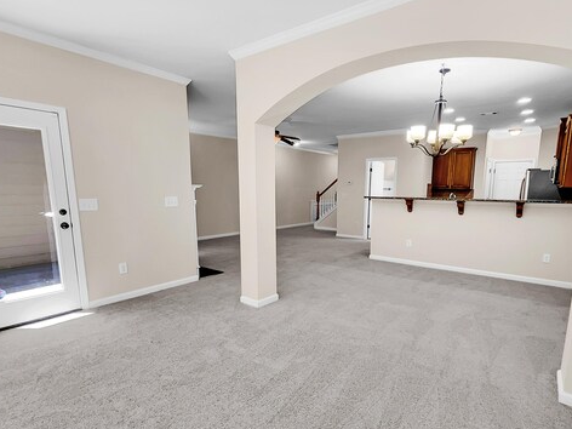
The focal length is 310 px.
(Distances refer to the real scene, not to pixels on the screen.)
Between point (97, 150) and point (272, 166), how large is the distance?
186 centimetres

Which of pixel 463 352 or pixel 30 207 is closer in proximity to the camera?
pixel 463 352

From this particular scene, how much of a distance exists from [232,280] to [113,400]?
2.56 meters

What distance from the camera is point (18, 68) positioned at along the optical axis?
314 centimetres

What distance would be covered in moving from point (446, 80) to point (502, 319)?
3017 millimetres

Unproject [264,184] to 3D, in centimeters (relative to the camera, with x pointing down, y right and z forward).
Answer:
(-31, -21, 344)

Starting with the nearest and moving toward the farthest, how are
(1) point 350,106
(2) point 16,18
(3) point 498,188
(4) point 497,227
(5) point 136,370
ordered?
(5) point 136,370 < (2) point 16,18 < (4) point 497,227 < (1) point 350,106 < (3) point 498,188

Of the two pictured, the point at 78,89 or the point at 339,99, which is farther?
the point at 339,99

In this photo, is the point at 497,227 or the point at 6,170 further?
the point at 497,227

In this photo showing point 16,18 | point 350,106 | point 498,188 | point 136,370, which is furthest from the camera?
point 498,188

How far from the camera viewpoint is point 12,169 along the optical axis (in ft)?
10.4

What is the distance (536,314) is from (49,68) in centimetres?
545

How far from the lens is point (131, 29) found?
3.07 meters

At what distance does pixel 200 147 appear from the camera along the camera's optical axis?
8094 millimetres

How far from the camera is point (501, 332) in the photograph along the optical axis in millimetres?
2617

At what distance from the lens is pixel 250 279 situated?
137 inches

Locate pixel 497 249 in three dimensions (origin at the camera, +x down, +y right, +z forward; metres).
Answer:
(0.53, 3.24, 4.43)

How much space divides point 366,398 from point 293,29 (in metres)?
3.00

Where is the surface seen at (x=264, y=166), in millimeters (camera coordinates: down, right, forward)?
(-498, -204, 3438)

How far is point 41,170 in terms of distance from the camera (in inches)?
129

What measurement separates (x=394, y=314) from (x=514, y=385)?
1304 mm

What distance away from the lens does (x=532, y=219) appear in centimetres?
416

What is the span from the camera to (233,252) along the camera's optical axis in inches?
254
